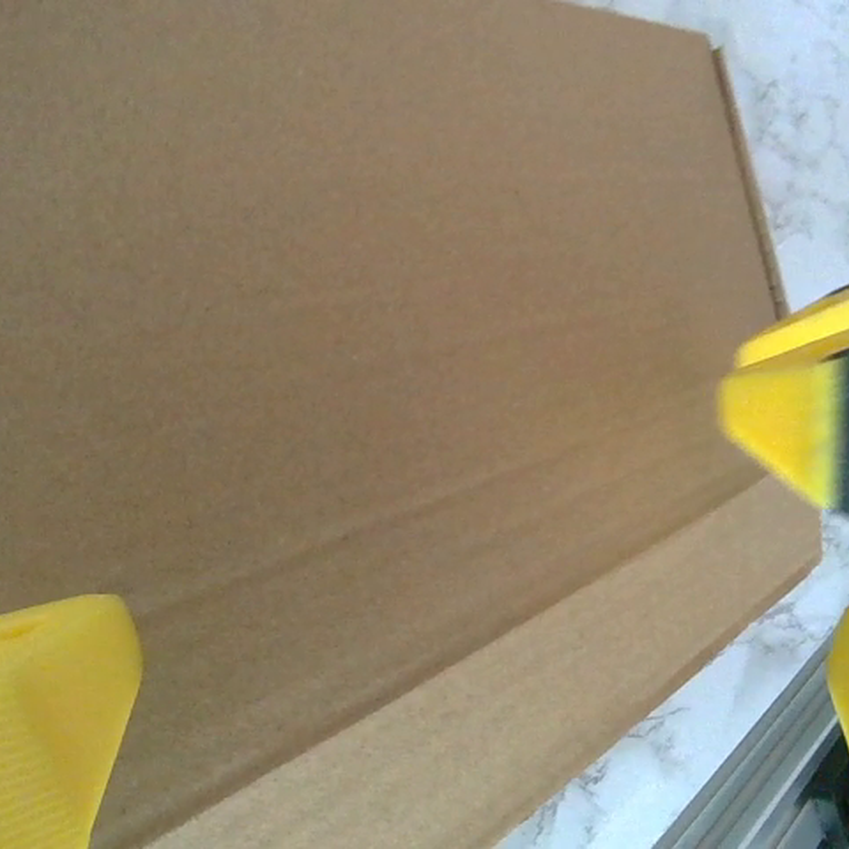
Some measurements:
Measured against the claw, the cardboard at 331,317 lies left.
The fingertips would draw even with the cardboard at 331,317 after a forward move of 6.8 cm.
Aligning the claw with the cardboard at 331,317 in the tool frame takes 3.3 cm left and 2.0 cm up.
